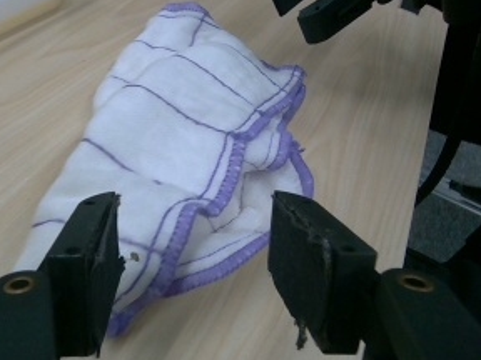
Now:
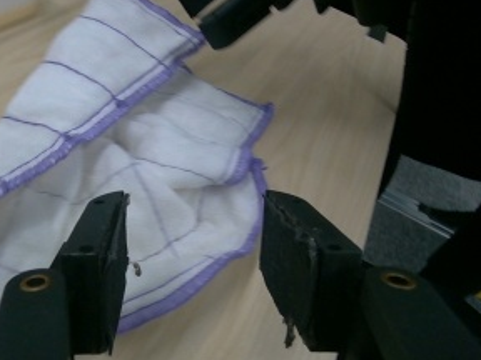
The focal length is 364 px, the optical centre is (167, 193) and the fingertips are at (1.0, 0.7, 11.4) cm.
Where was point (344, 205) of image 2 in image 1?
[386, 189]
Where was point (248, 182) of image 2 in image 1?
[288, 166]
